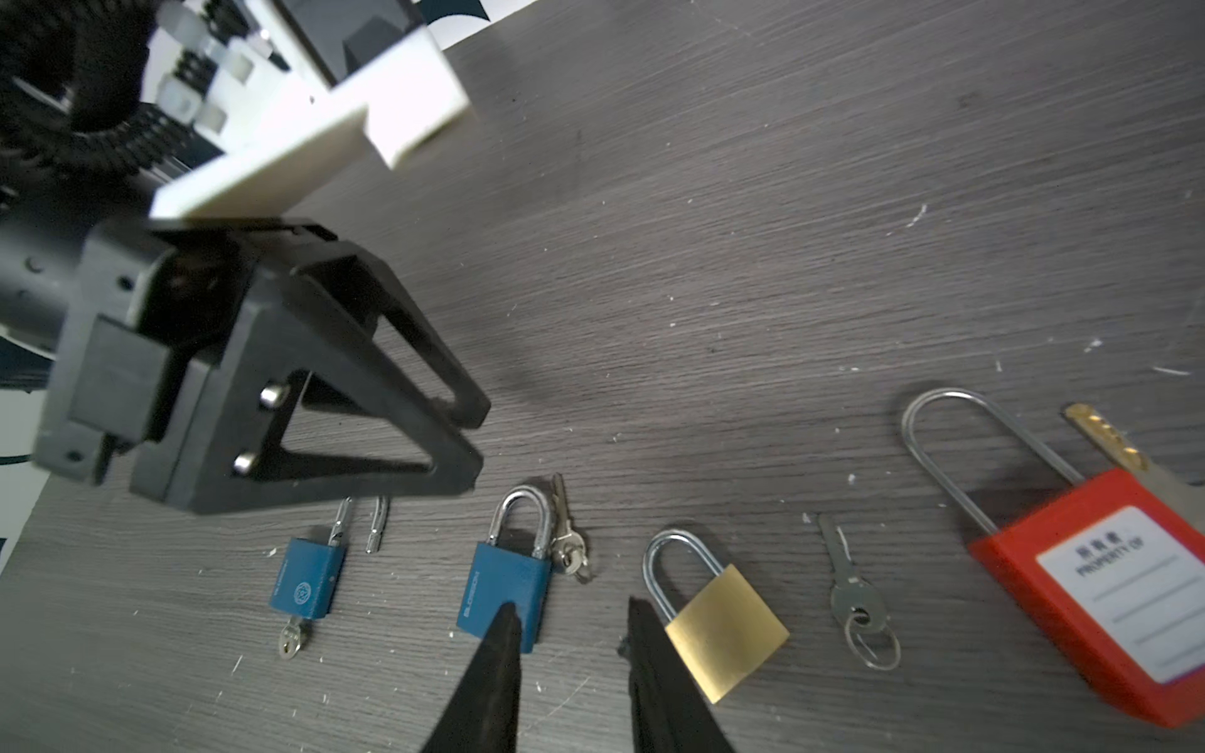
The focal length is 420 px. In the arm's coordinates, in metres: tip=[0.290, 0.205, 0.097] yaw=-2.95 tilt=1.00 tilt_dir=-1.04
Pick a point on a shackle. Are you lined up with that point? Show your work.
Shackle: pixel (939, 393)
Where the gripper would land if lowered straight down: (669, 611)
Error right in the picture ~ 0.103 m
Error up in the picture ~ 0.065 m
Picture right, in the arm's axes = (cos(yaw), sin(yaw)) = (cos(-2.95), sin(-2.95)) = (-0.982, -0.190)
Picture up, in the arm's axes = (-sin(yaw), cos(yaw)) = (0.190, -0.982)
Move = error right * picture right + error up * picture up = 0.103 * (-0.982, -0.190) + 0.065 * (0.190, -0.982) = (-0.089, -0.083) m
Goal = tip + move = (0.290, 0.205) + (-0.089, -0.083) = (0.201, 0.122) m
Length of the move = sqrt((-0.089)**2 + (-0.083)**2) = 0.122 m
Lined up (within 0.02 m)? 0.122 >= 0.02, so no
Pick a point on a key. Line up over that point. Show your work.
Key: pixel (571, 558)
Where the gripper would land if lowered straight down: (669, 611)
Error right in the picture ~ -0.043 m
Error up in the picture ~ 0.021 m
Picture right, in the arm's axes = (cos(yaw), sin(yaw)) = (cos(-2.95), sin(-2.95)) = (-0.982, -0.190)
Picture up, in the arm's axes = (-sin(yaw), cos(yaw)) = (0.190, -0.982)
Move = error right * picture right + error up * picture up = -0.043 * (-0.982, -0.190) + 0.021 * (0.190, -0.982) = (0.046, -0.012) m
Goal = tip + move = (0.290, 0.205) + (0.046, -0.012) = (0.336, 0.193) m
Length of the move = sqrt(0.046**2 + (-0.012)**2) = 0.048 m
Lined up to begin with (within 0.02 m)? 0.048 >= 0.02, so no
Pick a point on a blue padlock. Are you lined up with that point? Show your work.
Blue padlock: pixel (508, 576)
Where the gripper would land if lowered straight down: (669, 611)
Error right in the picture ~ -0.067 m
Error up in the picture ~ 0.013 m
Picture right, in the arm's axes = (cos(yaw), sin(yaw)) = (cos(-2.95), sin(-2.95)) = (-0.982, -0.190)
Picture up, in the arm's axes = (-sin(yaw), cos(yaw)) = (0.190, -0.982)
Move = error right * picture right + error up * picture up = -0.067 * (-0.982, -0.190) + 0.013 * (0.190, -0.982) = (0.068, 0.000) m
Goal = tip + move = (0.290, 0.205) + (0.068, 0.000) = (0.358, 0.205) m
Length of the move = sqrt(0.068**2 + 0.000**2) = 0.068 m
Lined up (within 0.02 m)? 0.068 >= 0.02, so no
